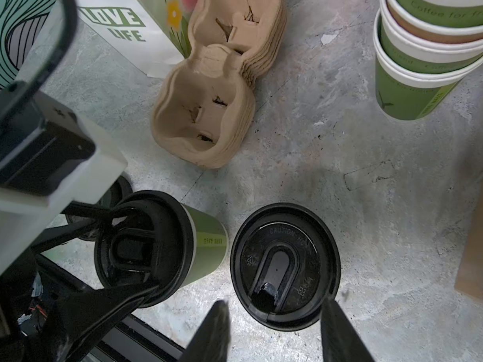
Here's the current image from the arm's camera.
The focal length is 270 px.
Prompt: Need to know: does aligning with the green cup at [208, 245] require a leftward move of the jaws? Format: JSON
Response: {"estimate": true}

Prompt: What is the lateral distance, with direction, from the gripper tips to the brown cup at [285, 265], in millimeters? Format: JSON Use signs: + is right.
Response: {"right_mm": 11}

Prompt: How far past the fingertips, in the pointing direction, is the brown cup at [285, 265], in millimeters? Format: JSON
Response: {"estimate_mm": 81}

